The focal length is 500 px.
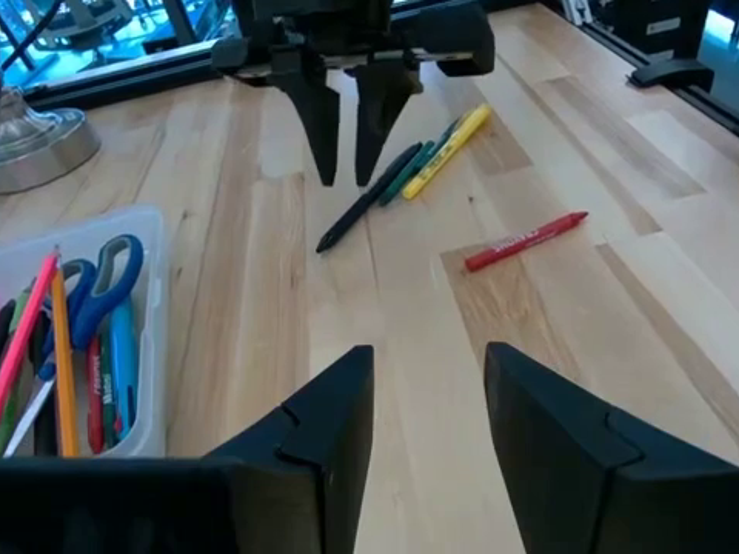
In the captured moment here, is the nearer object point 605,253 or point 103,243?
point 605,253

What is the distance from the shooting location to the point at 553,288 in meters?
0.278

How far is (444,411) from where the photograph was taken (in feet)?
0.774

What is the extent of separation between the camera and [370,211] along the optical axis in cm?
36.8

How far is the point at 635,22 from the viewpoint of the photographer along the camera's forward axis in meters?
0.644

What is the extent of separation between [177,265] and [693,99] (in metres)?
0.427

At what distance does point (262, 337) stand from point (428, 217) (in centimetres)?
14.0

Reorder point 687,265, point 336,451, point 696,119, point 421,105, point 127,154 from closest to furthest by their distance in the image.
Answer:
1. point 336,451
2. point 687,265
3. point 696,119
4. point 421,105
5. point 127,154

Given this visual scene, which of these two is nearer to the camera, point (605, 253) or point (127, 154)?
point (605, 253)

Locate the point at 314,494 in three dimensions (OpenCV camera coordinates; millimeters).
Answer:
(-6, 24, 56)

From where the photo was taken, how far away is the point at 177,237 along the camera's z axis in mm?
393

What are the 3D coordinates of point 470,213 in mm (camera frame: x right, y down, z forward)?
(70, -44, 343)

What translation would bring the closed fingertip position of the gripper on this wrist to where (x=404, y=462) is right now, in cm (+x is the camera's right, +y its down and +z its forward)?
(0.2, 6.3, 11.3)

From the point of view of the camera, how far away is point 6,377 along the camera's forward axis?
0.275 m

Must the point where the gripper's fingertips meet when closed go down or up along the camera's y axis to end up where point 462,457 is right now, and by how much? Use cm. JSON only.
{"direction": "down", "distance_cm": 5.9}

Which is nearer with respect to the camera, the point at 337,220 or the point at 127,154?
the point at 337,220

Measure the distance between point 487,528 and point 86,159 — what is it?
54.0 cm

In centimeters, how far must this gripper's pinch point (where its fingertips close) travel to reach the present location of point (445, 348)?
15.8

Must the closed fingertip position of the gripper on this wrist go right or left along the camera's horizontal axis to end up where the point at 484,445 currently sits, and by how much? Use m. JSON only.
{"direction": "right", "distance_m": 0.037}

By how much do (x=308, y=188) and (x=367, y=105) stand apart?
110 millimetres

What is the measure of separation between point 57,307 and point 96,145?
31.8cm

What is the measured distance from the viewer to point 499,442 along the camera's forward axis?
9.4cm

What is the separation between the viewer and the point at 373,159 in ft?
1.087

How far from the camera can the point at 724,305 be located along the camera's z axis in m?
0.247

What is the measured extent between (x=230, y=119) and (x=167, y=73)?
172mm

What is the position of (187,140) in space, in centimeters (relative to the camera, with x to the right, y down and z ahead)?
(-18.9, -14.2, 52.6)

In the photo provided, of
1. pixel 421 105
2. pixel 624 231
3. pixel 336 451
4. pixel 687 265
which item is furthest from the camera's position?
pixel 421 105
